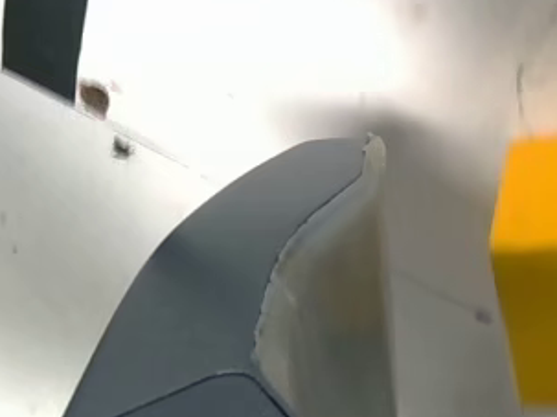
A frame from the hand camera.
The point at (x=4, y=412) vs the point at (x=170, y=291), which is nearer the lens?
The point at (x=170, y=291)
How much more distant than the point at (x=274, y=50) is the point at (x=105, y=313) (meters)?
0.07 m
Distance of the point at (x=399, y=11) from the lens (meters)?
0.14 m
